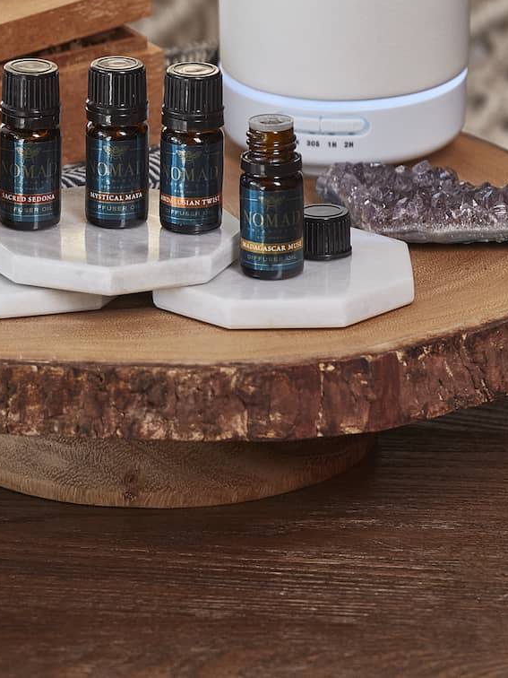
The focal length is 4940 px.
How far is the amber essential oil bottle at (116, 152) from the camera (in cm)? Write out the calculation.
Opposite edges: (117, 56), (116, 228)
Actual size ≈ 6.0 cm
Size in the image = √((117 − 116)² + (228 − 56)²) = 172 px
Depth = focal length × actual size / size in the image = 4940 × 6.0 / 172 = 172.3 cm
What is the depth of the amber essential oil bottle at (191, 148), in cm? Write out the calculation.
Opposite edges: (193, 62), (190, 234)
Actual size ≈ 6.0 cm
Size in the image = √((193 − 190)² + (234 − 62)²) = 172 px
Depth = focal length × actual size / size in the image = 4940 × 6.0 / 172 = 172.3 cm
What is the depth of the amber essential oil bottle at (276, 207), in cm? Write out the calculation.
Opposite edges: (272, 113), (272, 280)
Actual size ≈ 5.7 cm
Size in the image = 280 − 113 = 167 px
Depth = focal length × actual size / size in the image = 4940 × 5.7 / 167 = 168.6 cm
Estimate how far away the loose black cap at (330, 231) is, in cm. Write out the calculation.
Opposite edges: (327, 202), (327, 261)
Actual size ≈ 2.1 cm
Size in the image = 261 − 202 = 59 px
Depth = focal length × actual size / size in the image = 4940 × 2.1 / 59 = 175.8 cm
